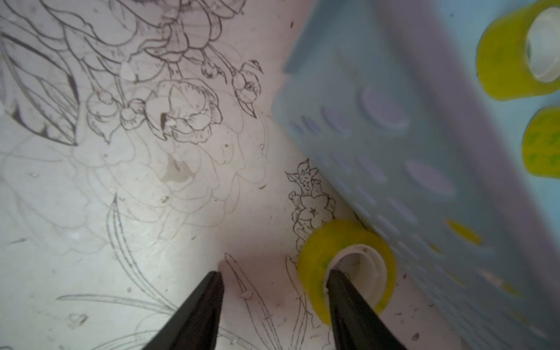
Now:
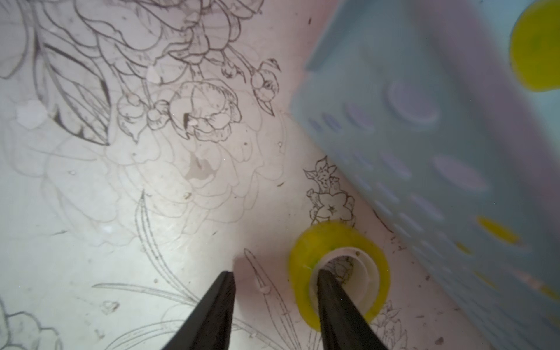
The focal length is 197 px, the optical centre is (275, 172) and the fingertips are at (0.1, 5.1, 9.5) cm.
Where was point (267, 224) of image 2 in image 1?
[248, 227]
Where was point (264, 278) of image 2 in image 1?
[246, 282]
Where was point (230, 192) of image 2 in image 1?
[210, 195]
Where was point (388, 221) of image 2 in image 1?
[367, 223]
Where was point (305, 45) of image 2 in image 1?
[286, 48]
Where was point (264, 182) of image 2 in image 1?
[245, 184]
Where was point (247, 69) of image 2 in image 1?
[228, 69]
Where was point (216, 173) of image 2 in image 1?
[196, 176]
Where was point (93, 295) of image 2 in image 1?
[58, 309]
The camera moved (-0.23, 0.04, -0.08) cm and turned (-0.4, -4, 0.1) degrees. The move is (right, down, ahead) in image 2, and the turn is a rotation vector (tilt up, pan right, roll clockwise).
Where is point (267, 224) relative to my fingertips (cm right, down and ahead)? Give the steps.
Match in image 1: (248, 227)
Lens distortion: small
Corrected for the turn = (248, 227) rotated by (0.4, 4, -0.1) degrees = (262, 225)
Shift in x = 262 - 267 = -5 px, too small to triangulate
Depth ~ 10.4 cm
Right of the camera = (x - centre x) * depth / focal length = (267 - 275) * 10.4 / 197 = -0.4 cm
Down from the camera = (y - centre y) * depth / focal length = (224 - 172) * 10.4 / 197 = 2.7 cm
From the fingertips = (right, down, depth) - fingertips = (-0.4, 2.7, 10.4) - (0.1, 5.1, 9.5) = (-0.5, -2.4, 0.9) cm
Between the fingers? no
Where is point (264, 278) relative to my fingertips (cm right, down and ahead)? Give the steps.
Match in image 1: (246, 282)
Lens distortion: small
Corrected for the turn = (246, 282) rotated by (0.4, 4, -0.1) degrees = (260, 279)
Shift in x = 260 - 264 = -4 px, too small to triangulate
Depth ~ 10.6 cm
Right of the camera ~ -0.6 cm
Down from the camera ~ 5.3 cm
From the fingertips = (right, down, depth) - fingertips = (-0.6, 5.3, 10.6) - (0.1, 5.1, 9.5) = (-0.7, 0.2, 1.1) cm
Between the fingers? maybe
